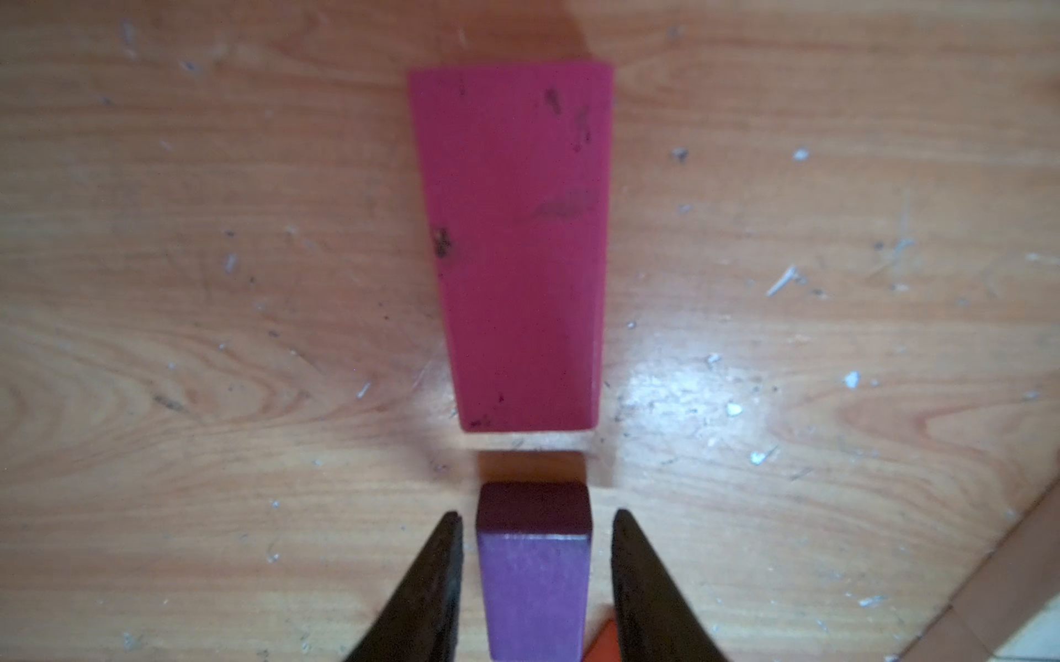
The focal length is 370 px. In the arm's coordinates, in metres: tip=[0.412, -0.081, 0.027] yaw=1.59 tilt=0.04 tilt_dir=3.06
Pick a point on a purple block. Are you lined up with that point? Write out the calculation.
Purple block: pixel (533, 585)
Going straight down, the gripper lands at: (536, 529)
Gap right in the picture ≈ -0.001 m
Gap up in the picture ≈ -0.011 m
Picture right, in the arm's axes = (cos(yaw), sin(yaw)) = (cos(1.59), sin(1.59)) = (-0.019, 1.000)
Picture up, in the arm's axes = (-sin(yaw), cos(yaw)) = (-1.000, -0.019)
Move = gap right × picture right + gap up × picture up = -0.001 × (-0.019, 1.000) + (-0.011) × (-1.000, -0.019) = (0.011, -0.001) m
Target = tip + move = (0.412, -0.081) + (0.011, -0.001) = (0.423, -0.082) m
Length of the move = √(0.011² + (-0.001)²) = 0.011 m
Lined up (within 0.02 m)? 0.011 < 0.02, so yes
